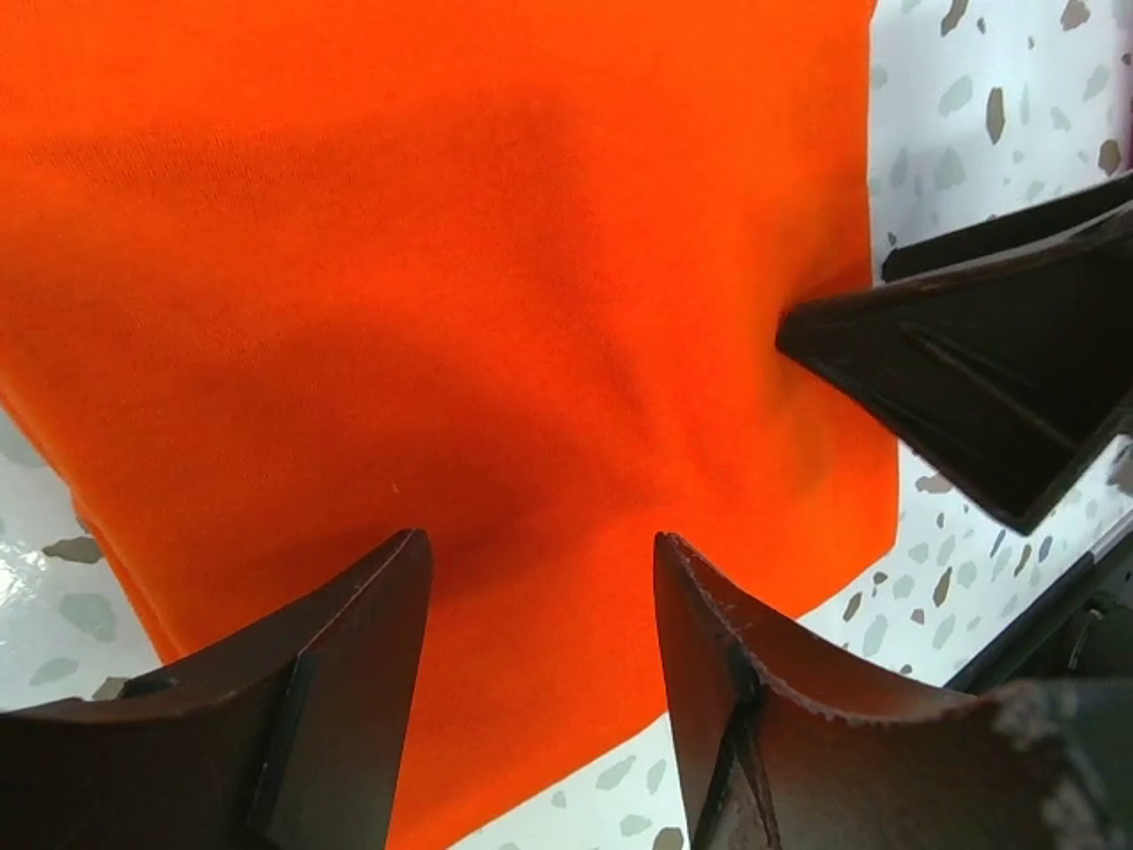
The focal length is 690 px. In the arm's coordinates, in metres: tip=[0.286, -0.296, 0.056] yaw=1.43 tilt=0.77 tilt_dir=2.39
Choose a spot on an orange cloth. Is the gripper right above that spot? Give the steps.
Orange cloth: pixel (360, 270)
Going straight down, the gripper lands at: (497, 511)
Error right in the picture ≈ -0.030 m
Error up in the picture ≈ 0.057 m
Picture right, in the arm's axes = (cos(yaw), sin(yaw)) = (cos(1.43), sin(1.43)) = (0.140, 0.990)
Picture up, in the arm's axes = (-sin(yaw), cos(yaw)) = (-0.990, 0.140)
Move = error right · picture right + error up · picture up = -0.030 · (0.140, 0.990) + 0.057 · (-0.990, 0.140) = (-0.061, -0.022) m
New position = tip + move = (0.286, -0.296) + (-0.061, -0.022) = (0.225, -0.318) m
Length of the move = √((-0.061)² + (-0.022)²) = 0.065 m
Lined up (within 0.02 m)? 0.065 ≥ 0.02, so no
